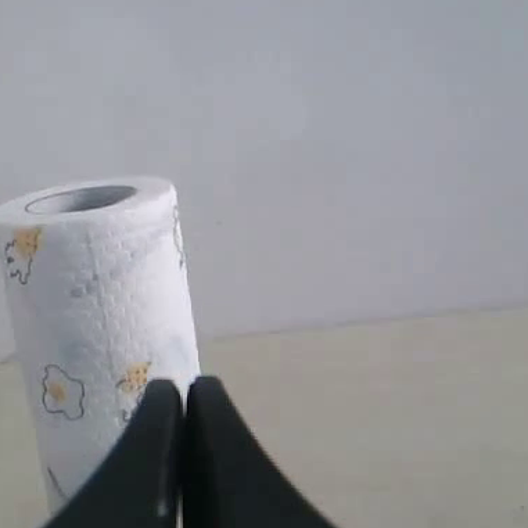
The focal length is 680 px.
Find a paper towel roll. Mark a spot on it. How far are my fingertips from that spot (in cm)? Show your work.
Where the fingertips would meet: at (185, 425), depth: about 12.0 cm
Paper towel roll: at (90, 252), depth: about 26.9 cm
Forward = object depth - fingertip depth = 26.9 - 12.0 = 14.9 cm
Right of the fingertips: about -3.8 cm
Down from the fingertips: about -2.8 cm
Straight-line distance = sqrt(forward^2 + right^2 + down^2) = sqrt(14.9^2 + (-3.8)^2 + (-2.8)^2) = 15.6 cm
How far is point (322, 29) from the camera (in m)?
0.621
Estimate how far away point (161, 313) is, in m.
0.289
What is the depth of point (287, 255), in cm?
69.6
